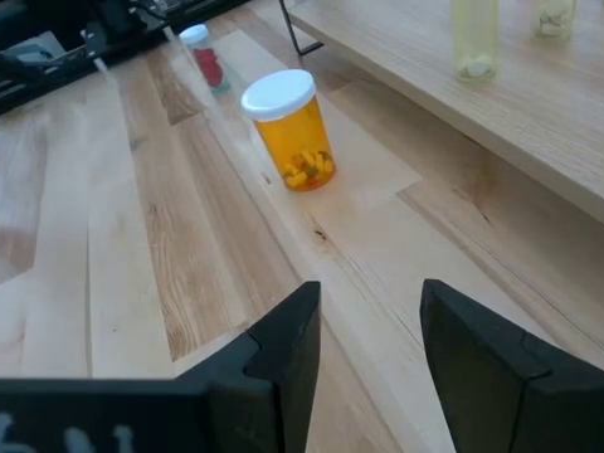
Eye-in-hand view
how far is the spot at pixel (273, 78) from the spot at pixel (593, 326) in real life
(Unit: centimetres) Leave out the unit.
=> 21.5
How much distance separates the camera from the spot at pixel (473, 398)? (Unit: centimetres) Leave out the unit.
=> 7.1
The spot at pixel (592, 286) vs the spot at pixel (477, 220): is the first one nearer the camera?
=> yes
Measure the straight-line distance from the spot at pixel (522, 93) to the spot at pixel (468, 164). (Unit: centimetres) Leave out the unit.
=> 5.5
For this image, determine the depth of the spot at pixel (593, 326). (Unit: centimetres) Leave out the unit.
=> 15.9
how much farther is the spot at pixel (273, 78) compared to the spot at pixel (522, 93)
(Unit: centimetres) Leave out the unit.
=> 5.3
